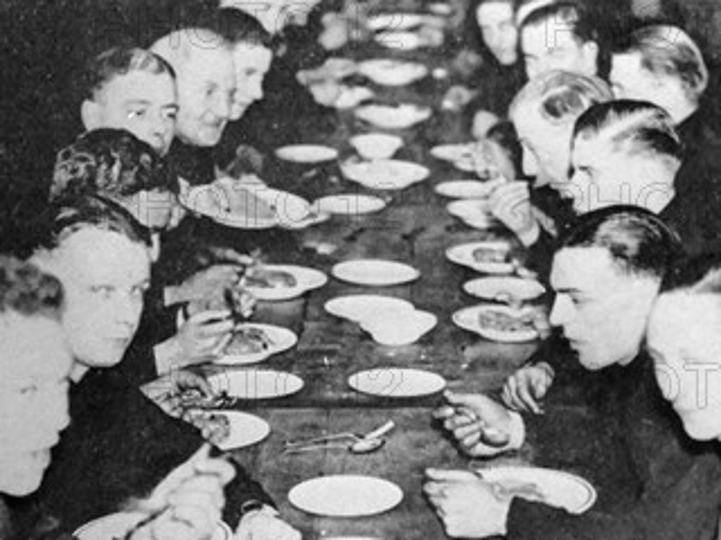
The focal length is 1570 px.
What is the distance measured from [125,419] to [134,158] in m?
0.72

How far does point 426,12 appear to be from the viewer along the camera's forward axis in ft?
28.3

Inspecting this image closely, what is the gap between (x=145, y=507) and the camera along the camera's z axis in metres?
2.86

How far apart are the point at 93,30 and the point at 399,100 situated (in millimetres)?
1796

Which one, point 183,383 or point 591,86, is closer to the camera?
point 183,383

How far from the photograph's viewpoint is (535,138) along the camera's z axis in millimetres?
4405

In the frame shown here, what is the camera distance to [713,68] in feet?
27.5

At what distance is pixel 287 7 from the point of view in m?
6.99

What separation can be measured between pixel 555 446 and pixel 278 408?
601mm

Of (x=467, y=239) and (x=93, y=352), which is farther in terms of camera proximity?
(x=467, y=239)

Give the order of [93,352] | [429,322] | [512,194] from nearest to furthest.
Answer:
1. [93,352]
2. [429,322]
3. [512,194]

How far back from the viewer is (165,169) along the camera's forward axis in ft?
12.7

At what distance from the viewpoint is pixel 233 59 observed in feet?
16.3

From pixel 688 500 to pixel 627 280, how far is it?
44cm

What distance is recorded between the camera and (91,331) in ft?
10.6

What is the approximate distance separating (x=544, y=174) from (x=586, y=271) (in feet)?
4.55

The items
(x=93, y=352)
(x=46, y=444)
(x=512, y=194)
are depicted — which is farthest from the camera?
(x=512, y=194)

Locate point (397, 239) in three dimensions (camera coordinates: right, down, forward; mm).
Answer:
(109, -89, 4636)

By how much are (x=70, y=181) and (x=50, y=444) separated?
105 cm

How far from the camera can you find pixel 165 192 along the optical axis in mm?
3816

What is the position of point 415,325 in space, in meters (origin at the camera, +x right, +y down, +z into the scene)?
(0.14, 0.14, 3.86)

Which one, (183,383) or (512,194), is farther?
(512,194)

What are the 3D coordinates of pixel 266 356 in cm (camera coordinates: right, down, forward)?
(-22, 20, 367)
